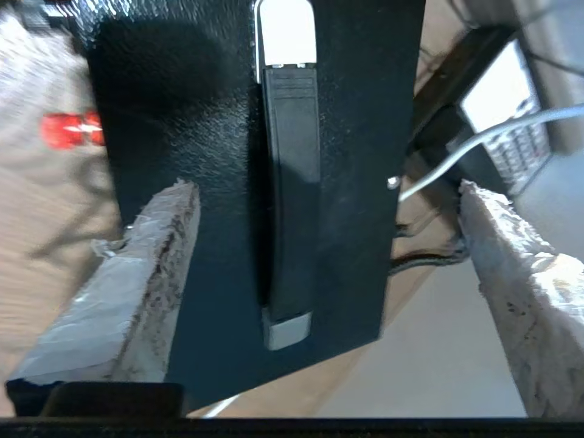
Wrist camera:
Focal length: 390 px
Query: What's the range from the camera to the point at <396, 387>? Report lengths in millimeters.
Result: About 483 mm from the camera.
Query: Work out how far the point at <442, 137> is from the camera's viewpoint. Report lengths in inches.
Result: I'd estimate 14.5 in.
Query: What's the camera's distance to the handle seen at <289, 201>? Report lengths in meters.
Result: 0.208 m, roughly.
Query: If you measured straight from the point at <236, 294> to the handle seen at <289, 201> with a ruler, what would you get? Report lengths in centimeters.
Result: Looks like 6.5 cm.
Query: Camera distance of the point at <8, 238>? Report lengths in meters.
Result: The point at <8, 238> sits about 0.301 m away.
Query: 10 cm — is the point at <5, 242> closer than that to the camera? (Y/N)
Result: N
